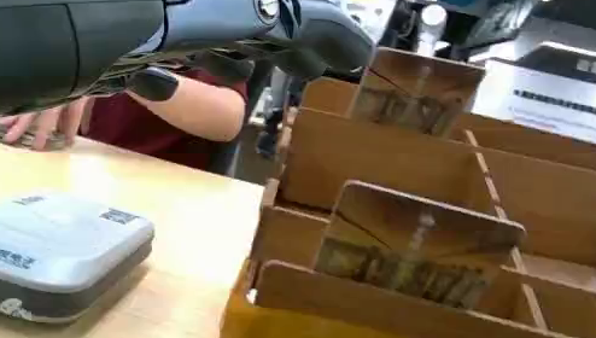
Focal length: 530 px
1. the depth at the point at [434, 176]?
It's about 27.7cm away.
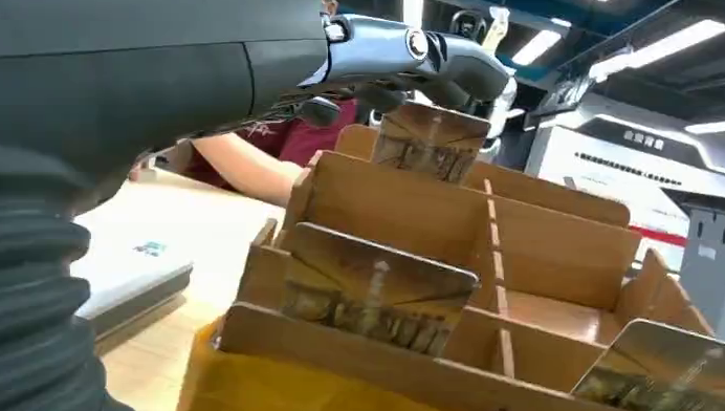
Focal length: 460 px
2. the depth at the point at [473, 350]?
It's about 16.4cm away.
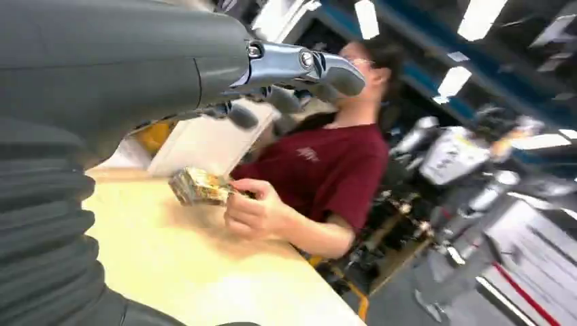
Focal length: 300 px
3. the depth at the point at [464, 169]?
It's about 189.6cm away.
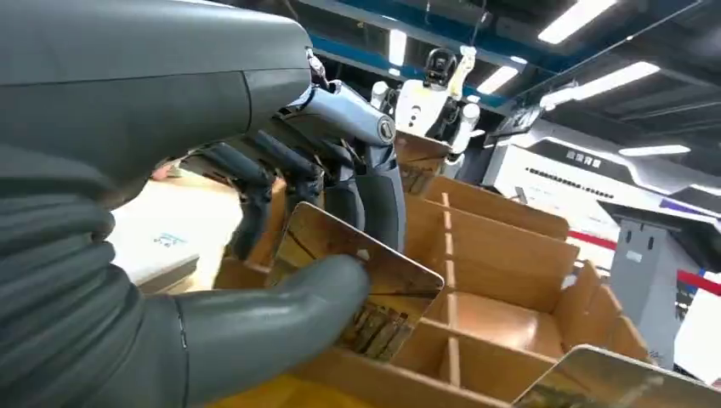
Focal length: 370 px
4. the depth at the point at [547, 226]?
It's about 24.7cm away.
